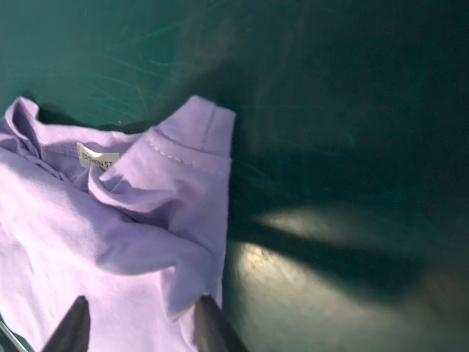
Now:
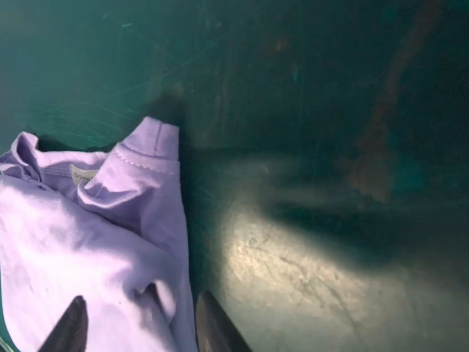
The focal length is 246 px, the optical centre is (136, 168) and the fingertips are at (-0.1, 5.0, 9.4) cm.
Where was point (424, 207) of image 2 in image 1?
out of view
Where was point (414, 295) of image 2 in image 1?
out of view
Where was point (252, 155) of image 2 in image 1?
[332, 120]
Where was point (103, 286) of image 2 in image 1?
[115, 282]
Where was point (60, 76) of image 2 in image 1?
[63, 21]
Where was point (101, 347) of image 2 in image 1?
[111, 344]
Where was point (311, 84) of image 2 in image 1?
[455, 9]
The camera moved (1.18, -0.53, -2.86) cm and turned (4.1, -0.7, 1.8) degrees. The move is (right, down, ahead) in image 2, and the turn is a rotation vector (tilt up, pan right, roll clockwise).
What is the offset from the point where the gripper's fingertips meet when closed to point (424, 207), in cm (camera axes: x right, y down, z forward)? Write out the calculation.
Same point in image 1: out of view, so can't triangulate
Estimated depth ≈ 7.6 cm
Right of the camera = (x - centre x) · depth / focal length = (424 - 136) · 7.6 / 246 = 8.9 cm
Down from the camera = (y - centre y) · depth / focal length = (207 - 168) · 7.6 / 246 = 1.2 cm
Offset = (right, down, depth) - fingertips = (8.9, 1.2, 7.6) - (-0.1, 5.0, 9.4) = (9.0, -3.8, -1.8) cm
Between the fingers? no
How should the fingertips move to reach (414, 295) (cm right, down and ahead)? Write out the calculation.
Same point in image 1: out of view, so can't triangulate
Estimated depth ≈ 8.2 cm
Right of the camera ≈ 9.3 cm
Down from the camera ≈ 4.0 cm
Offset = (right, down, depth) - fingertips = (9.3, 4.0, 8.2) - (-0.1, 5.0, 9.4) = (9.4, -1.0, -1.2) cm
Between the fingers? no
